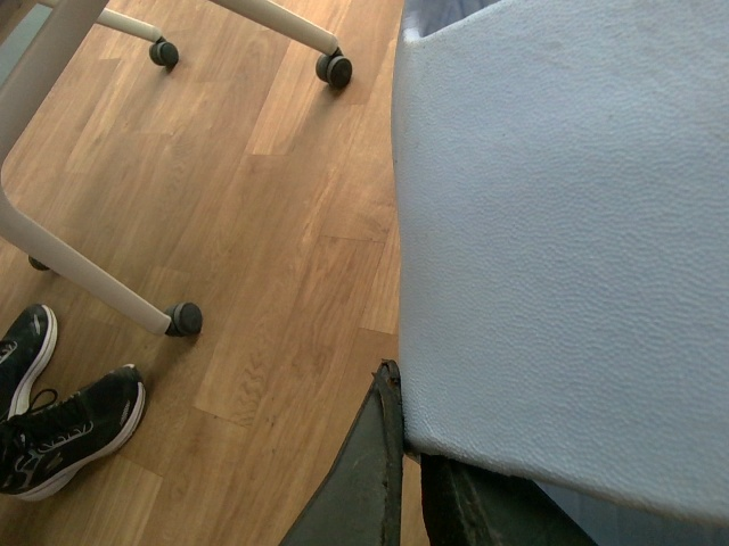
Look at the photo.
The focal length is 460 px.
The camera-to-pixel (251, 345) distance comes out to 65.6 centimeters.
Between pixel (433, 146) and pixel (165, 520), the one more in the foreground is pixel (433, 146).
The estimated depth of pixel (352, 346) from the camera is 59.1 centimeters.
